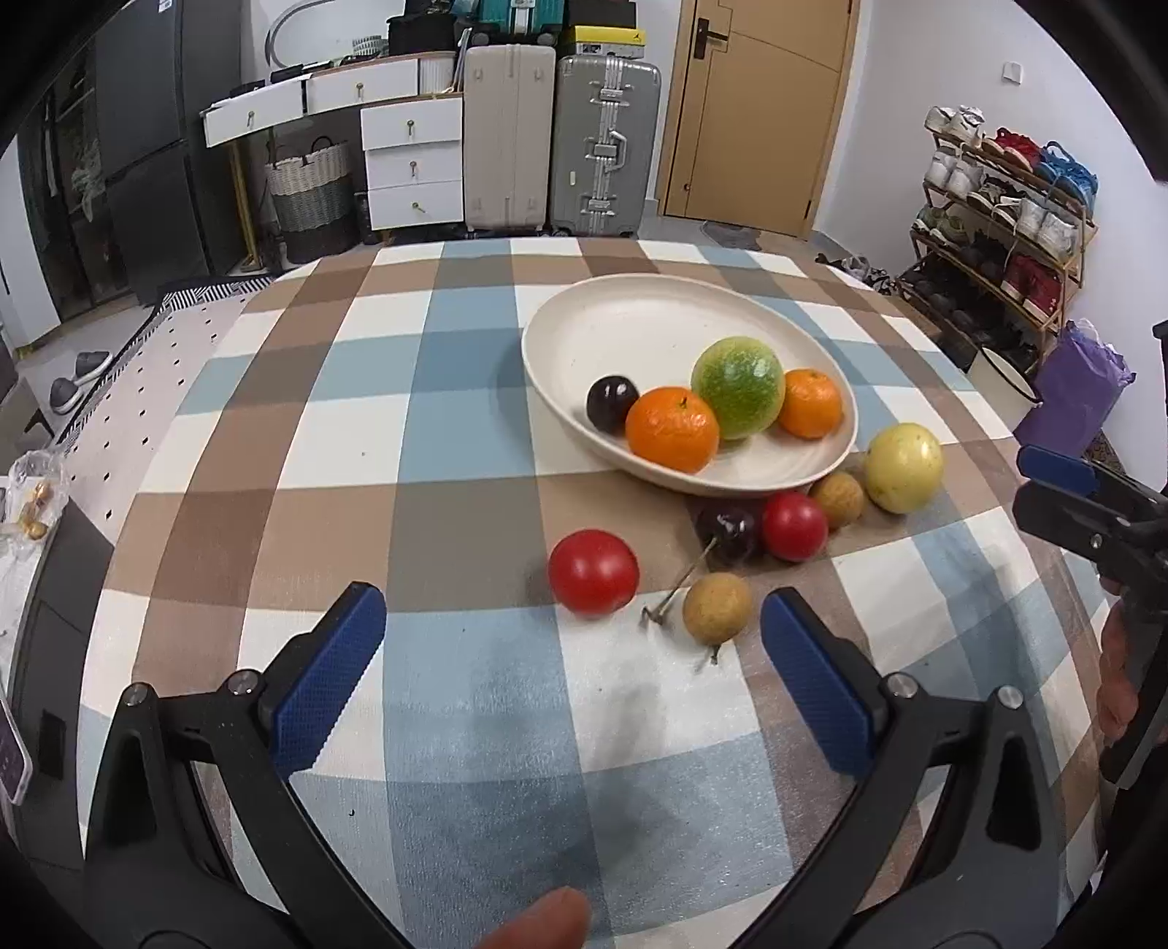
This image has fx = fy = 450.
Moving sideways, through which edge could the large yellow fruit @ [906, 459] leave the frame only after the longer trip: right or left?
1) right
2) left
2

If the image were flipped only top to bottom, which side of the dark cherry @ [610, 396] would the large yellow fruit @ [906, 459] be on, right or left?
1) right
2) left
1

